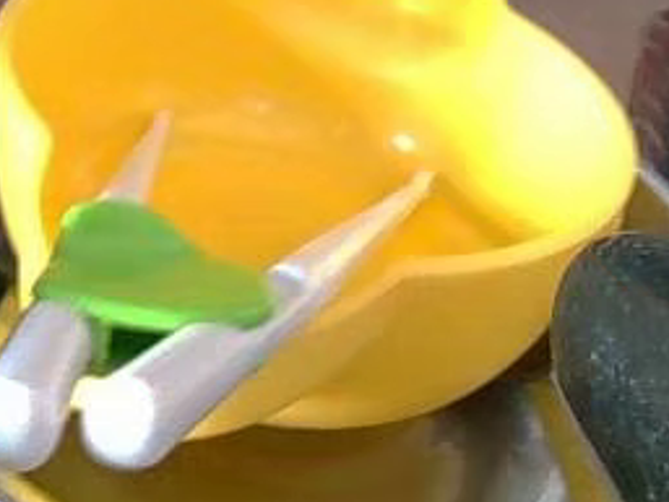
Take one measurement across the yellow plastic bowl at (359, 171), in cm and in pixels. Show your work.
Physical size: about 10.7 cm
Edge pixels: (0, 209), (635, 143)
Size in pixels = sqrt((635 - 0)^2 + (209 - 143)^2) = 638 px
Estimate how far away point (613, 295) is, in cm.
9.0
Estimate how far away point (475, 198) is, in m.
0.212
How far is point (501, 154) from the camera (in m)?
0.209
